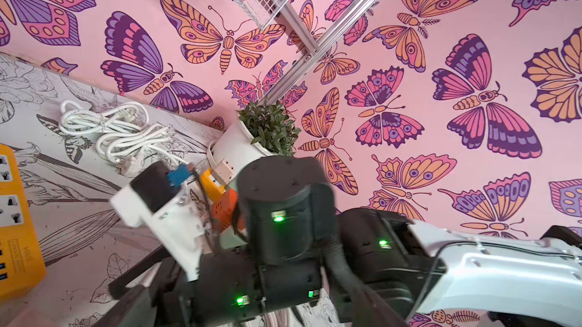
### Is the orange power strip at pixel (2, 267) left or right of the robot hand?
left

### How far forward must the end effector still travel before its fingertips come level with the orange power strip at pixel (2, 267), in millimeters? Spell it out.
one hundred three millimetres

